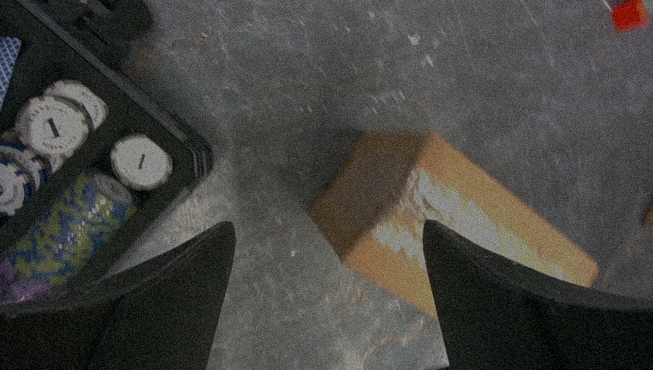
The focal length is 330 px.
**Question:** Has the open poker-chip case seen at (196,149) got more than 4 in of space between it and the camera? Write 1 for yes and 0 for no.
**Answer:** 1

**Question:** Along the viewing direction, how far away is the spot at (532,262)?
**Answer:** About 8.6 in.

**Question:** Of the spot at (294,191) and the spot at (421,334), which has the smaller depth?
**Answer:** The spot at (294,191).

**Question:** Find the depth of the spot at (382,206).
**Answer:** About 7.7 in.

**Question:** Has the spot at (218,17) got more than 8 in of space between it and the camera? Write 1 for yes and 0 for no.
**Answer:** 1

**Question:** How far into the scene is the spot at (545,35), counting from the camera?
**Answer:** About 13.5 in.

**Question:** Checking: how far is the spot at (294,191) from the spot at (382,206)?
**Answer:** About 4.9 in.

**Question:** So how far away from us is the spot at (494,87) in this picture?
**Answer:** About 13.3 in.

